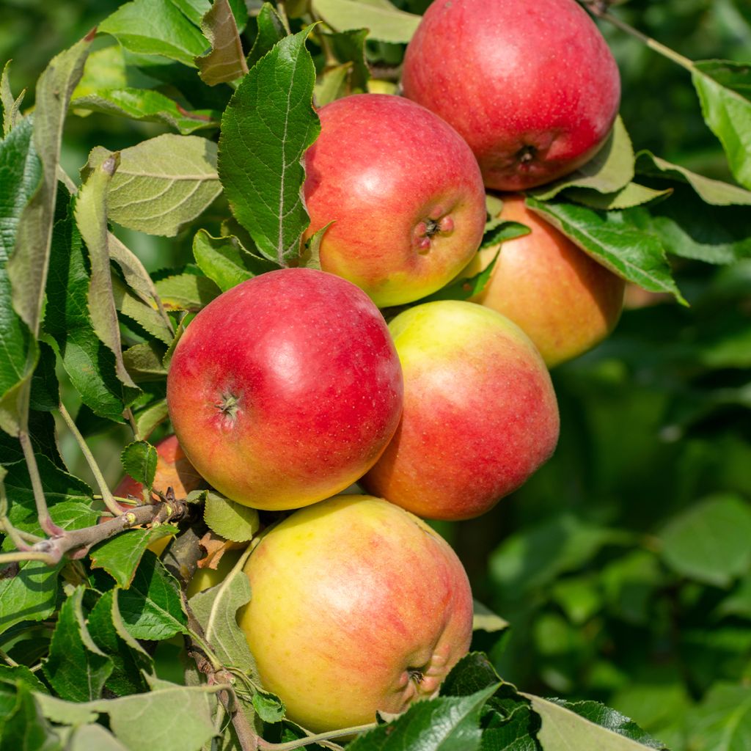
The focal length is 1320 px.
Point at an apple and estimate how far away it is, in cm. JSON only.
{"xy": [286, 387], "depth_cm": 40.0}
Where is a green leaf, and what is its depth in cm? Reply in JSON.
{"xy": [270, 147], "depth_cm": 42.5}
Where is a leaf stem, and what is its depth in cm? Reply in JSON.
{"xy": [91, 463], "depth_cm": 41.3}
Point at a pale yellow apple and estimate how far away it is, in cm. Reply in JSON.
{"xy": [354, 611], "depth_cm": 41.2}
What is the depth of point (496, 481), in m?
0.45
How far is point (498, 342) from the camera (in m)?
0.46
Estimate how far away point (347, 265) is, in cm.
44.3
